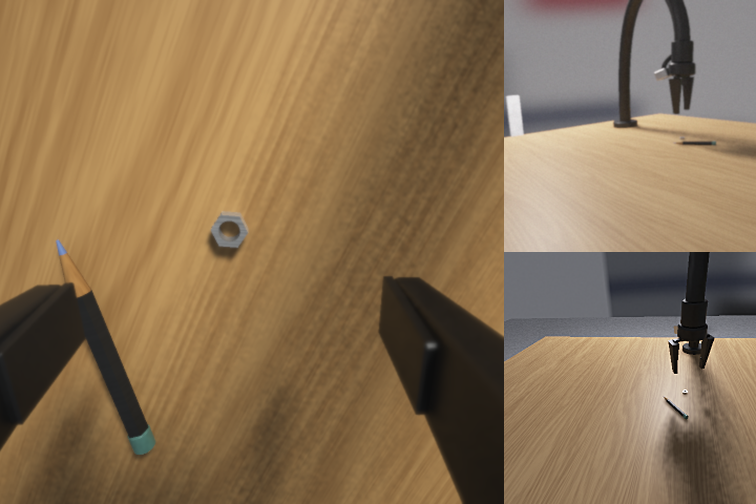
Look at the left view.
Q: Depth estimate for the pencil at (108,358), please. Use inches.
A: The camera is 7.1 inches from the pencil at (108,358).
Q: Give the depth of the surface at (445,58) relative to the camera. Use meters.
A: Close to 0.150 meters.
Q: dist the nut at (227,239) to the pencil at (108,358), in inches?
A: That's roughly 2.9 inches.
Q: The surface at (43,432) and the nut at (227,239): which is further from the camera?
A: It's the surface at (43,432).
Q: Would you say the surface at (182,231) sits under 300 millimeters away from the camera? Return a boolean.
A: true
